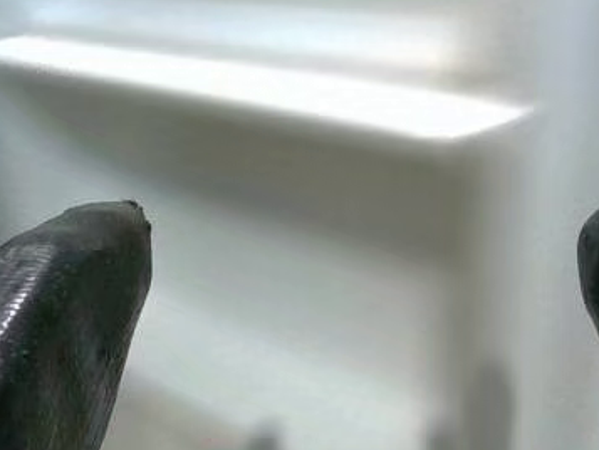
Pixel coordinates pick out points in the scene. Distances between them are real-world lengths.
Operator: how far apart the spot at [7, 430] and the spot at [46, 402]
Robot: 0.6 cm
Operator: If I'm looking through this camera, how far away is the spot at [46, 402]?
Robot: 6.9 cm
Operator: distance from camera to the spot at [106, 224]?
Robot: 8.8 cm
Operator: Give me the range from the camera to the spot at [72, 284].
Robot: 7.5 cm
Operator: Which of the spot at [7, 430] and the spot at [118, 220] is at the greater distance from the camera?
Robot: The spot at [118, 220]
